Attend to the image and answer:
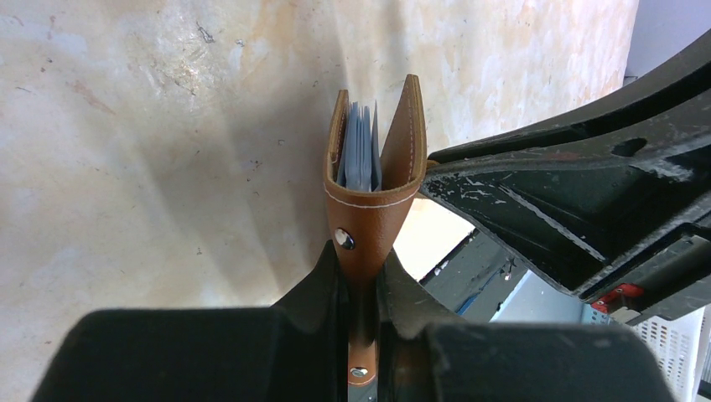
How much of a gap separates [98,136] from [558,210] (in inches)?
6.25

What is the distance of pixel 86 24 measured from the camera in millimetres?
96

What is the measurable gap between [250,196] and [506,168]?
0.330 ft

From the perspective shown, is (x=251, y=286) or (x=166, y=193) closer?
(x=166, y=193)

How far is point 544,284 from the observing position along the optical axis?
0.473 m

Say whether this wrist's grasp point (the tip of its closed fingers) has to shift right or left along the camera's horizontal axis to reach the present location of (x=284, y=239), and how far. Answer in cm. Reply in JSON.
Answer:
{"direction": "left", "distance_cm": 3.4}

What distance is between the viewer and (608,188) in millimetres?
126

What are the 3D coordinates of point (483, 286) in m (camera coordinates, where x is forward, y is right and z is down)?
(0.327, 0.110, 0.078)

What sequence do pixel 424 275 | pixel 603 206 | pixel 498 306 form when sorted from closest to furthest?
pixel 603 206 < pixel 424 275 < pixel 498 306

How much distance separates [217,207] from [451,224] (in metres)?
0.179

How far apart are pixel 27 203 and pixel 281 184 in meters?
0.080

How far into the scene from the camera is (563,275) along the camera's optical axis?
14.8 cm

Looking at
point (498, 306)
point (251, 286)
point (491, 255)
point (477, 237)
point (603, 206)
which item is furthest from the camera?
point (498, 306)

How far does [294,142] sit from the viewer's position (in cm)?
15.2

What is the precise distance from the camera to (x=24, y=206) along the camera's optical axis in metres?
0.096

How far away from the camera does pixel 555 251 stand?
15.1 cm

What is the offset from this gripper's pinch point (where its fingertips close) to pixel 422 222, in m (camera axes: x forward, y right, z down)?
(0.089, 0.040, -0.005)

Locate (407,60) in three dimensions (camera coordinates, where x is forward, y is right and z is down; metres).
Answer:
(0.188, 0.024, -0.073)

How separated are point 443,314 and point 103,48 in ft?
0.372

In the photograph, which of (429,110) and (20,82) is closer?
(20,82)

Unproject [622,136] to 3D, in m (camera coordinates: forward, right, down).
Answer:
(0.117, 0.085, -0.021)

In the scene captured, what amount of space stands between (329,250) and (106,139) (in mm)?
76

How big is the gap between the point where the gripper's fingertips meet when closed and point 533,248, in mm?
73

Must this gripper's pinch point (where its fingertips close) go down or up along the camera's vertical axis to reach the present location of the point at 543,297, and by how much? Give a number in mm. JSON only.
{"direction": "down", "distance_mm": 111}

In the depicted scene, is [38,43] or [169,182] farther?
[169,182]

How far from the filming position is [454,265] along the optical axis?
0.283m

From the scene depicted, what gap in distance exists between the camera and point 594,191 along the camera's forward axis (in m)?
0.129
